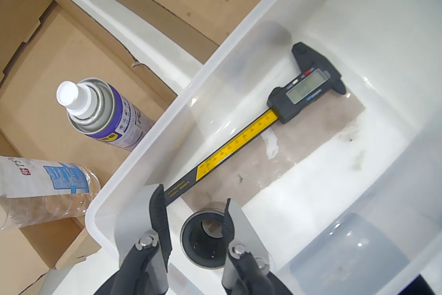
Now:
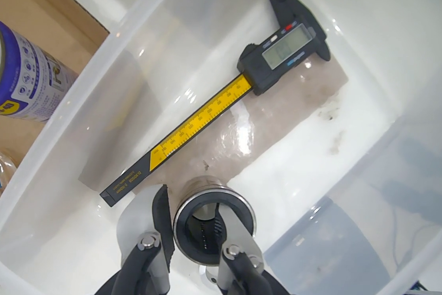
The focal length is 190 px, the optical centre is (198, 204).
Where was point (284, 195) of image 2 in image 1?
[310, 206]
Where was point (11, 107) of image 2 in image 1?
[113, 137]
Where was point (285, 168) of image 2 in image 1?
[309, 183]
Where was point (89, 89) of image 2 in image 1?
[167, 125]
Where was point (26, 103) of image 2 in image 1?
[121, 135]
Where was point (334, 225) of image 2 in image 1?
[358, 234]
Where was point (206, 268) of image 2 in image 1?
hidden
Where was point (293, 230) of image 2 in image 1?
[320, 239]
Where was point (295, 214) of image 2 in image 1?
[321, 224]
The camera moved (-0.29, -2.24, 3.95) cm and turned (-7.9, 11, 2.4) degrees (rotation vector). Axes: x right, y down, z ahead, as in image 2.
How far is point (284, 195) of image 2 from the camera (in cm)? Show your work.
Match in image 1: (310, 206)
Lens distortion: small
With the camera's turn undone = (310, 206) rotated by (7.9, -11, -2.4) degrees = (266, 177)
Parallax in x = 266 - 284 = -18 px
Pixels from centre = 266 - 198 = 68 px
Depth = (focal length × move right - pixels from centre × move ahead) / parallax = (190 × (-0.29) - 68 × 3.95) / (-18) = (-55.1 - 268.6) / (-18) = -323.7 / (-18) = 18.0 cm
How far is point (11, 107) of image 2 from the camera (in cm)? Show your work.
Match in image 1: (113, 137)
Lens distortion: too large to triangulate
Depth by eye ≈ 9.1 cm
